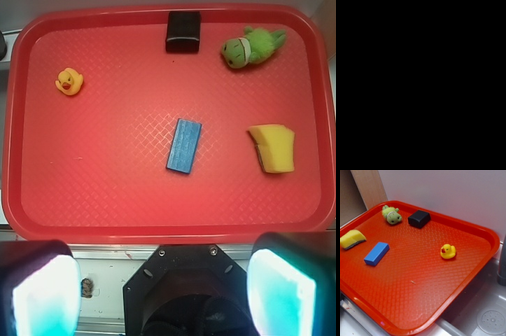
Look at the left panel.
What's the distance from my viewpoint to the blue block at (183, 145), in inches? 11.0 inches
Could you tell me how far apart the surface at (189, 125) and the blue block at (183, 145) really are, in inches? 1.0 inches
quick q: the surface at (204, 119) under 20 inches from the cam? yes
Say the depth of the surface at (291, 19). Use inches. 11.8 inches
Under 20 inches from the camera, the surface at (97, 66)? yes
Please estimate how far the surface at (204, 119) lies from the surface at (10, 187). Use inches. 10.4 inches
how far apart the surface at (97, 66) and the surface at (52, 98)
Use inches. 3.0 inches
